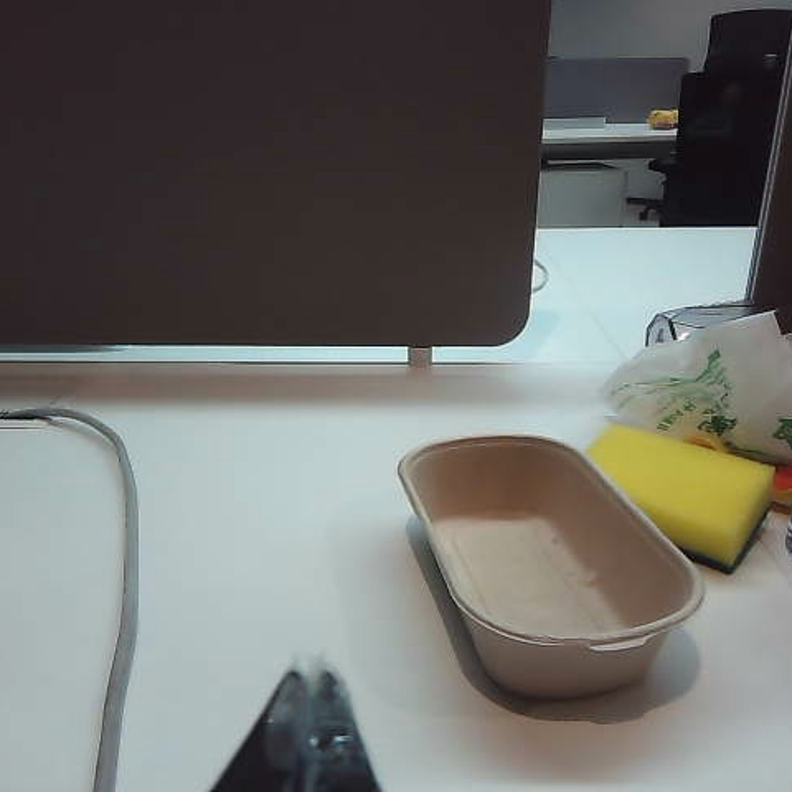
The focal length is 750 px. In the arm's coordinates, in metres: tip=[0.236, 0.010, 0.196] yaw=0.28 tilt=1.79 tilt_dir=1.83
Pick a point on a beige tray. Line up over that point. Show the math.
Beige tray: at (550, 560)
Going straight down, the gripper lands: below the picture
Gap right in the picture ≈ 0.090 m
Gap up in the picture ≈ 0.291 m
Picture right, in the arm's axes = (cos(yaw), sin(yaw)) = (cos(0.28), sin(0.28)) = (0.961, 0.276)
Picture up, in the arm's axes = (-sin(yaw), cos(yaw)) = (-0.276, 0.961)
Move = gap right × picture right + gap up × picture up = 0.090 × (0.961, 0.276) + 0.291 × (-0.276, 0.961) = (0.006, 0.304) m
Goal = tip + move = (0.236, 0.010) + (0.006, 0.304) = (0.242, 0.314) m
Length of the move = √(0.006² + 0.304²) = 0.304 m
Already lined up (within 0.02 m)? 0.304 ≥ 0.02, so no
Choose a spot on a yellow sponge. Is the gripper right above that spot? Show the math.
Yellow sponge: at (678, 492)
Going straight down, the gripper lands: below the picture
Gap right in the picture ≈ 0.166 m
Gap up in the picture ≈ 0.308 m
Picture right, in the arm's axes = (cos(yaw), sin(yaw)) = (cos(0.28), sin(0.28)) = (0.961, 0.276)
Picture up, in the arm's axes = (-sin(yaw), cos(yaw)) = (-0.276, 0.961)
Move = gap right × picture right + gap up × picture up = 0.166 × (0.961, 0.276) + 0.308 × (-0.276, 0.961) = (0.075, 0.342) m
Goal = tip + move = (0.236, 0.010) + (0.075, 0.342) = (0.311, 0.352) m
Length of the move = √(0.075² + 0.342²) = 0.350 m
Lined up (within 0.02 m)? 0.350 ≥ 0.02, so no
